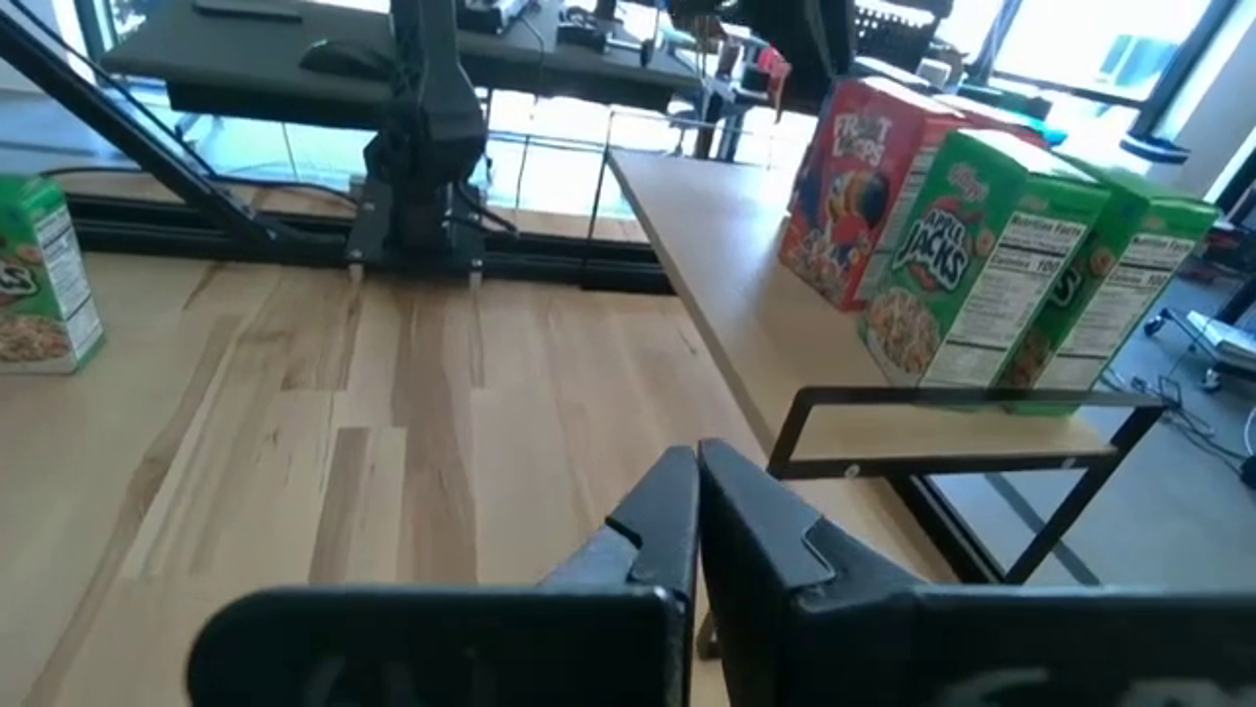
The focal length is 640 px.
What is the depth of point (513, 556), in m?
0.376
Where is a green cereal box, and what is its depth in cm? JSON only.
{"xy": [1009, 205], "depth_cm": 26.6}
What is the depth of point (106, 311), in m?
0.478
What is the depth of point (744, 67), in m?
2.480
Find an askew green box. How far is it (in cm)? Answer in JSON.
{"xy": [1152, 224], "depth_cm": 27.5}
